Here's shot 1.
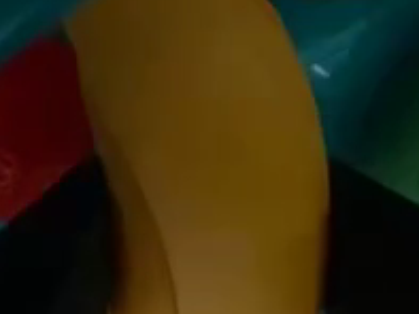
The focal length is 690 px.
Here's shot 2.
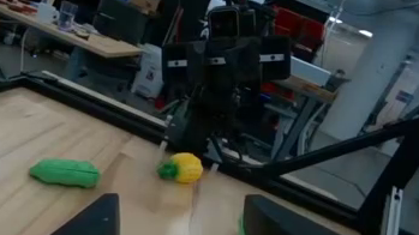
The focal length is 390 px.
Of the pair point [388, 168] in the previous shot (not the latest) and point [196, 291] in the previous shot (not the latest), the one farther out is point [388, 168] in the previous shot (not the latest).
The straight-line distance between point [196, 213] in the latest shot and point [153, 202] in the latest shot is 2.7 in.
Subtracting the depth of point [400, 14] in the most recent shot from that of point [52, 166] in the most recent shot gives -182.0 in.
